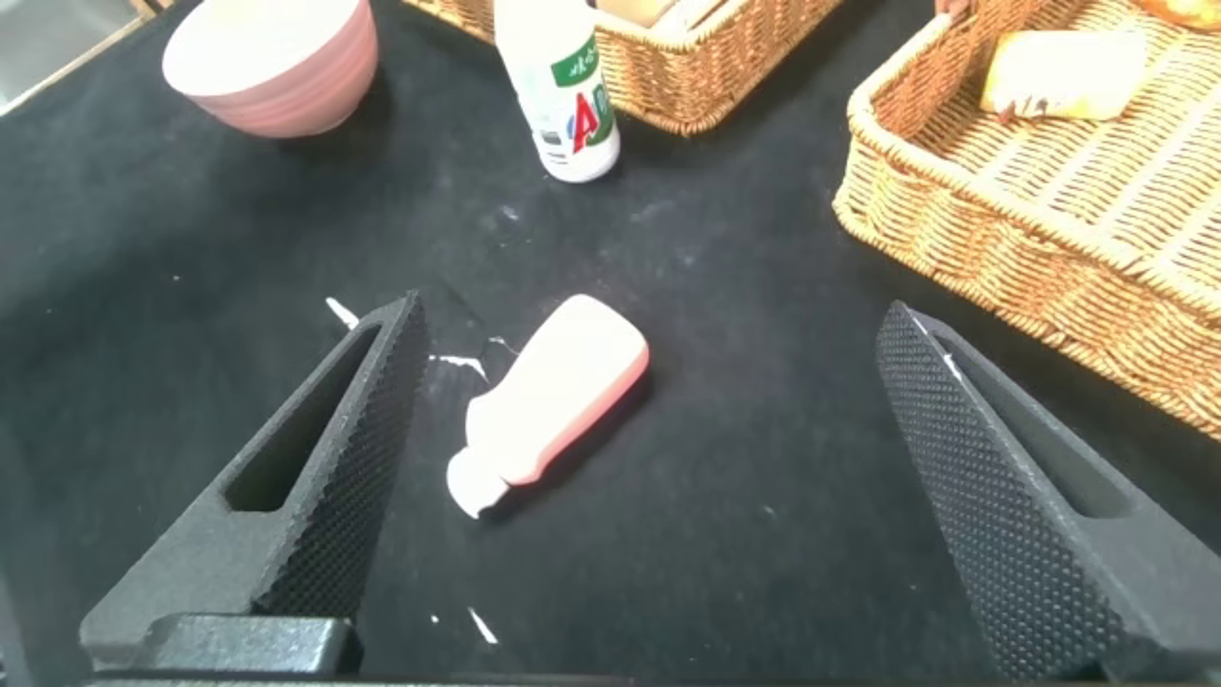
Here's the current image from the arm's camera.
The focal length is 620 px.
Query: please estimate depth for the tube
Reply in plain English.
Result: 29.2 cm from the camera.
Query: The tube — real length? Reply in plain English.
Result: Best guess, 11.6 cm.
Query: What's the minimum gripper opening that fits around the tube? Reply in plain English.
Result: That'd be about 4.5 cm.
